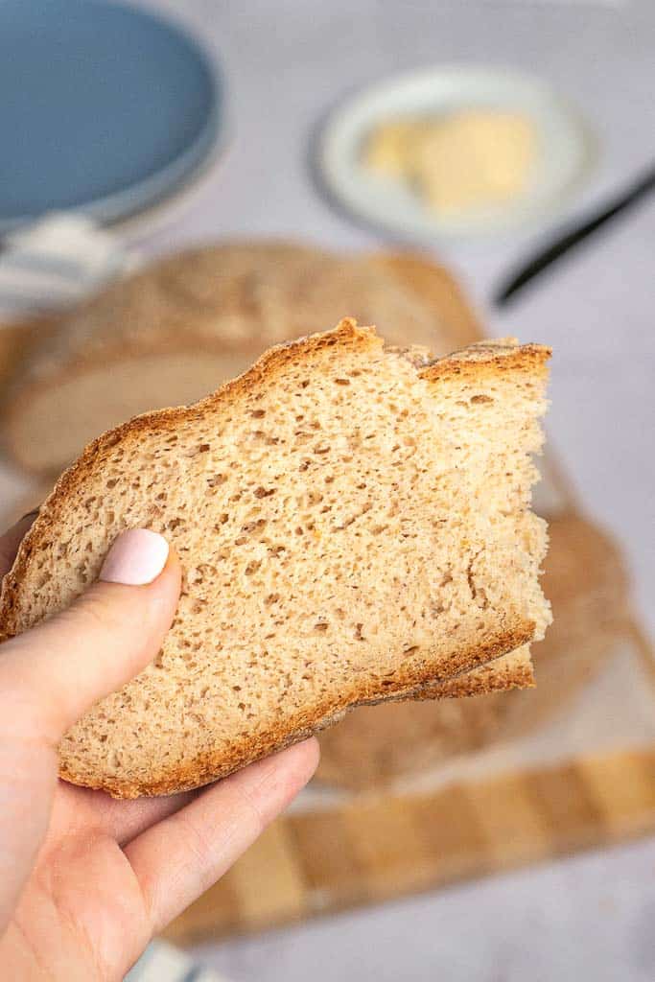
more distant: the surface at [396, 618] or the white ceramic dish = The white ceramic dish.
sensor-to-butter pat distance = 78.9 centimeters.
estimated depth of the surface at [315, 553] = 47.8 centimeters.
